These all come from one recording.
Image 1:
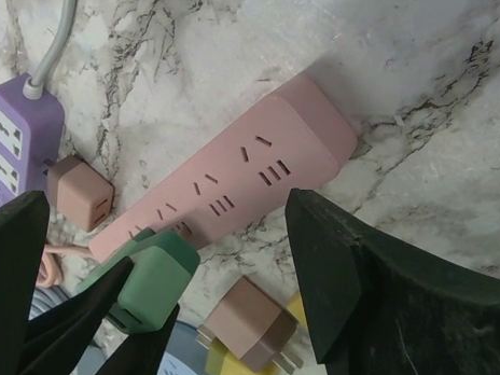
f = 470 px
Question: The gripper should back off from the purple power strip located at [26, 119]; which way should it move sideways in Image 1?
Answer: right

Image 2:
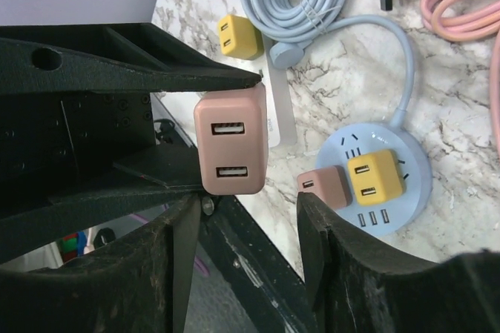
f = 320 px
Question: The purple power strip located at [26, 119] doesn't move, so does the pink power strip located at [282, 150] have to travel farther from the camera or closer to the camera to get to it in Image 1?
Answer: farther

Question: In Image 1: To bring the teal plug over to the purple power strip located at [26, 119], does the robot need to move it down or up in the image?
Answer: up

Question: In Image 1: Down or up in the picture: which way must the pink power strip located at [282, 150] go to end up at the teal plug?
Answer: down

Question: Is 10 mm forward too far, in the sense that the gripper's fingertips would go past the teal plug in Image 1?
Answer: nope

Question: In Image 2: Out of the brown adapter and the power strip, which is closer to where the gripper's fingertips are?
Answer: brown adapter

